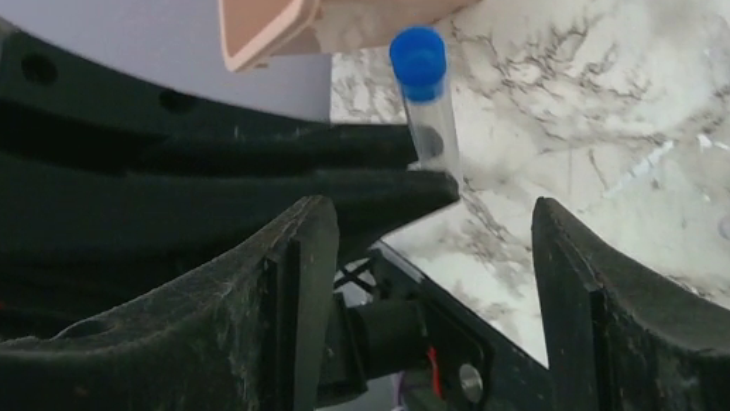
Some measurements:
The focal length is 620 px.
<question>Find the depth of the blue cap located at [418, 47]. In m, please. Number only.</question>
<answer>0.140</answer>
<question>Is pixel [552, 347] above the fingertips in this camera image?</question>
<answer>no</answer>
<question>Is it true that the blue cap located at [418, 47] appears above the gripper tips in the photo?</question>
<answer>yes</answer>
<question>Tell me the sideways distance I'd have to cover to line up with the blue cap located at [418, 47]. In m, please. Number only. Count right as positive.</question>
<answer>-0.003</answer>
